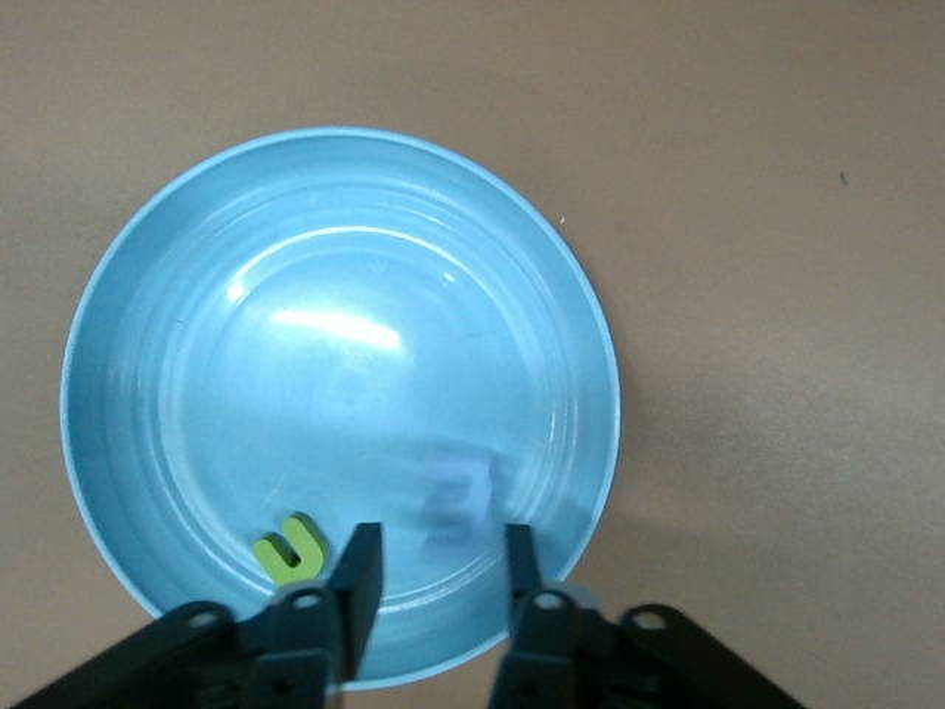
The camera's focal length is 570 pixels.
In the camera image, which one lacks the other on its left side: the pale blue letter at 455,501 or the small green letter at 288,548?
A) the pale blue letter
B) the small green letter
B) the small green letter
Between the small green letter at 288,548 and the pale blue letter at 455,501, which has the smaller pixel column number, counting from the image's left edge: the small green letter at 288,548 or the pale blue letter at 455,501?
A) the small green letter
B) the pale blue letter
A) the small green letter
